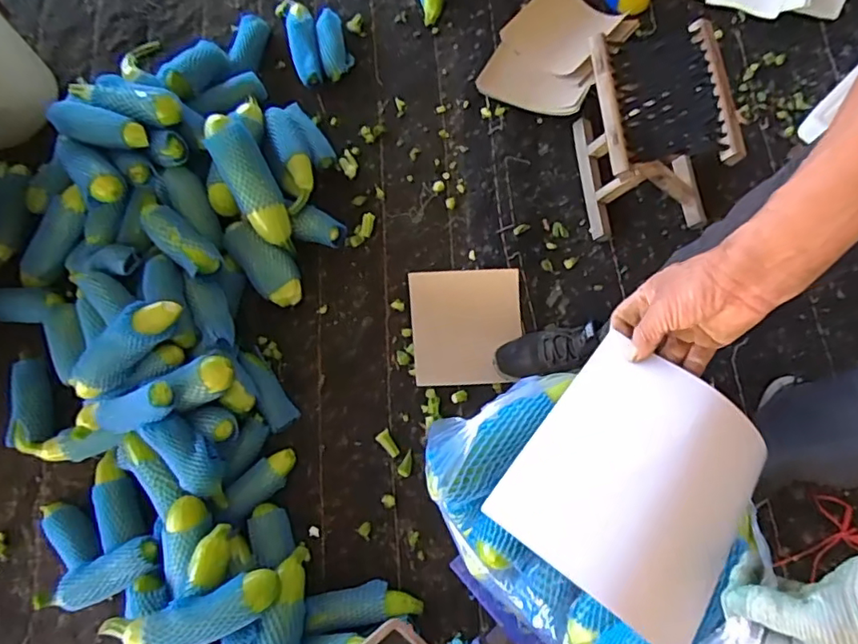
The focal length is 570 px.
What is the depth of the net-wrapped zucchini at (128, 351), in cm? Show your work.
Edge pixels: (77, 395), (174, 301)
Actual size ≈ 23.1 cm
Apparent size = √((174 − 77)² + (395 − 301)²) = 135 px
Depth = focal length × actual size ÷ apparent size = 570 × 23.1 ÷ 135 = 97.5 cm
